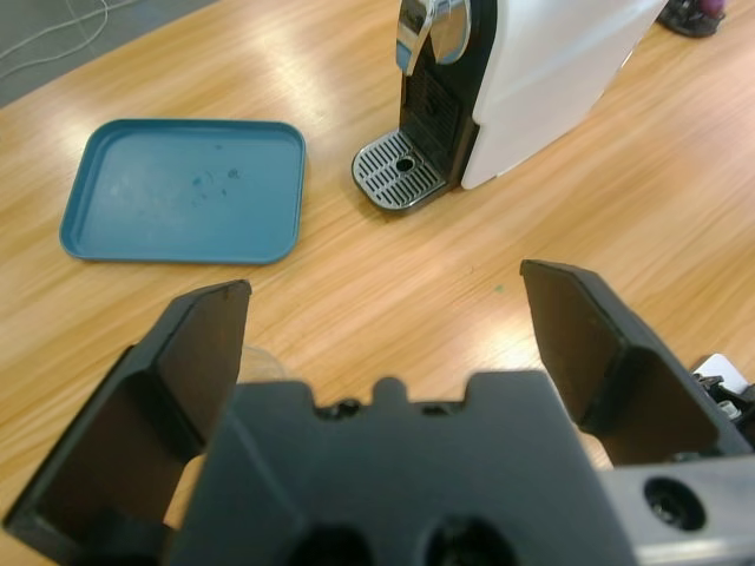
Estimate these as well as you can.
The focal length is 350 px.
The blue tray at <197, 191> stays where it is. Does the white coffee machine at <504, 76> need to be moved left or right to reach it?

left

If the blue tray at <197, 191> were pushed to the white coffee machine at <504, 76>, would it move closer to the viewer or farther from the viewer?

closer

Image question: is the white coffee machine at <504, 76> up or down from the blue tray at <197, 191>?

up

